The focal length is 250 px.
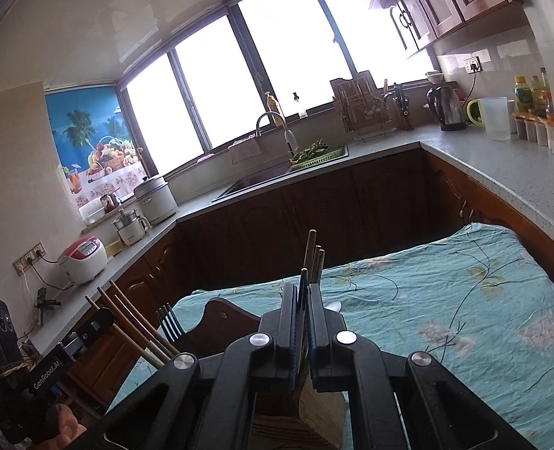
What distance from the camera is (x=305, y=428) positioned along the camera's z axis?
127mm

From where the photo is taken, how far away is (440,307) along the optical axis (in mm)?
254

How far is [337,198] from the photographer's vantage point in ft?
3.48

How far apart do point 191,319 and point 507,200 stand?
689mm

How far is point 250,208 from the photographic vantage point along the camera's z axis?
119.3cm

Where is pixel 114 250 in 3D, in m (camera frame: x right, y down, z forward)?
(-0.982, 0.149, 1.236)

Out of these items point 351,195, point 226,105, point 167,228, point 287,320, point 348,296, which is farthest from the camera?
point 226,105

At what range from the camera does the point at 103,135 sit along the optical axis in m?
1.54

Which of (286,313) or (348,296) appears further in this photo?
(348,296)

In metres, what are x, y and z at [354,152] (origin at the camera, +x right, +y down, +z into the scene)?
(0.350, -0.333, 1.048)

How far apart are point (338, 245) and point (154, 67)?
6.711 feet

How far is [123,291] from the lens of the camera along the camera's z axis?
916mm

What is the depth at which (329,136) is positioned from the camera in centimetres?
137.2

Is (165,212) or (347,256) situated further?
(165,212)

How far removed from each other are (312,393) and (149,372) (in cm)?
37.4

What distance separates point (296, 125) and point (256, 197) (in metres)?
0.58

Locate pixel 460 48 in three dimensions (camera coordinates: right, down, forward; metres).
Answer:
(0.981, -0.994, 0.788)

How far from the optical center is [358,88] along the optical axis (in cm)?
115.7

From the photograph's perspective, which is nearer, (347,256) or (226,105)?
(347,256)

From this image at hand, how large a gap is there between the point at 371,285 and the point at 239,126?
64.74 inches

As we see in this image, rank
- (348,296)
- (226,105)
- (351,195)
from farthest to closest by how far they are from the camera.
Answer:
(226,105), (351,195), (348,296)

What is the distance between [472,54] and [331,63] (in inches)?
35.98

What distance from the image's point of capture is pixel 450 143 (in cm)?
68.3
